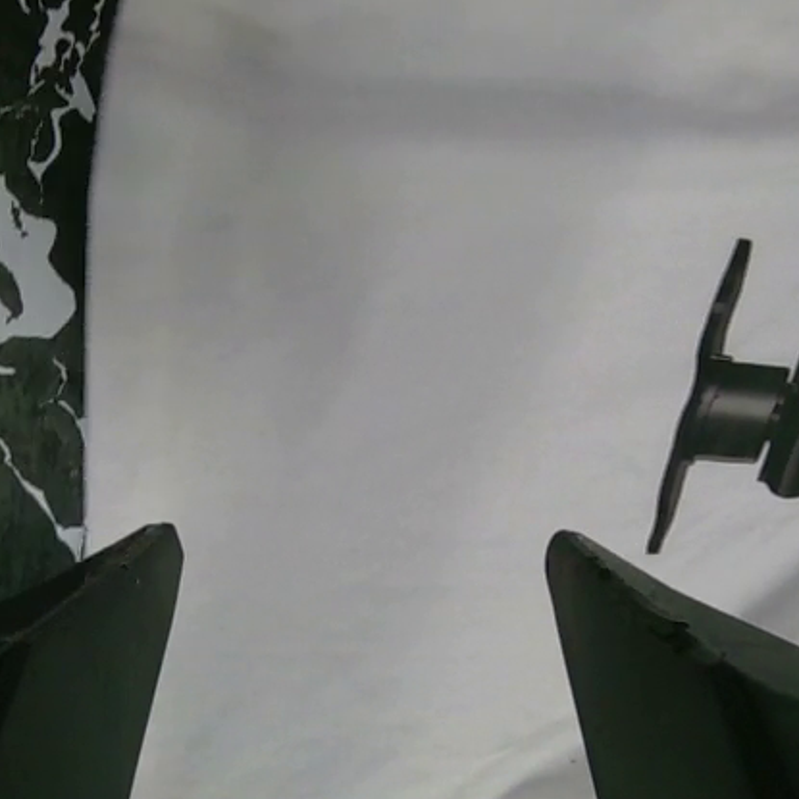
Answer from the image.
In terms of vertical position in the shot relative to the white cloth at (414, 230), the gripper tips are further down.
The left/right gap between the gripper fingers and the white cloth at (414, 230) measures 1.3 centimeters right.
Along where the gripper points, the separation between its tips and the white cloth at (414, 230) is 10.3 centimeters.
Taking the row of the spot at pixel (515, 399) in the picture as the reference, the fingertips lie below it.
